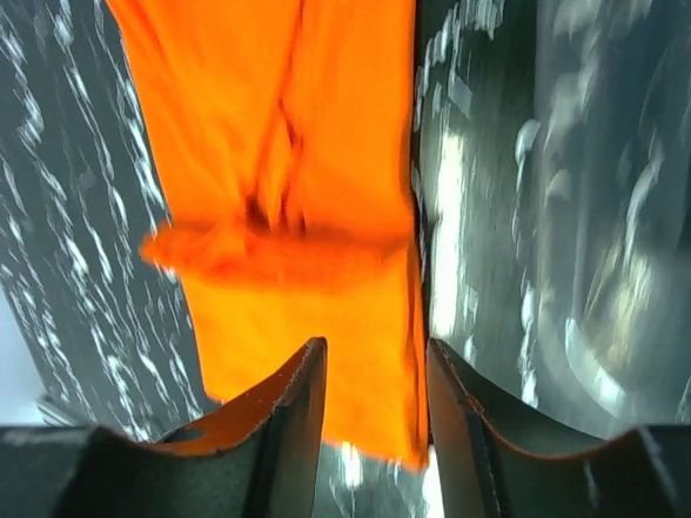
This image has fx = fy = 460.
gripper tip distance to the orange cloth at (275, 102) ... 18.4 cm
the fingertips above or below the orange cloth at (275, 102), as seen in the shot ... below
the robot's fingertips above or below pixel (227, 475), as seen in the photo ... above
